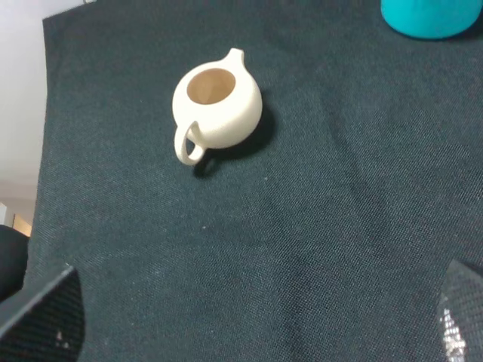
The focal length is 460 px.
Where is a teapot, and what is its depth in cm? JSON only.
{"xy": [216, 107], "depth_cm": 42.0}
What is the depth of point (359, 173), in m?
0.424
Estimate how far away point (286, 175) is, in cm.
43.6
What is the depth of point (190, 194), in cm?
44.2
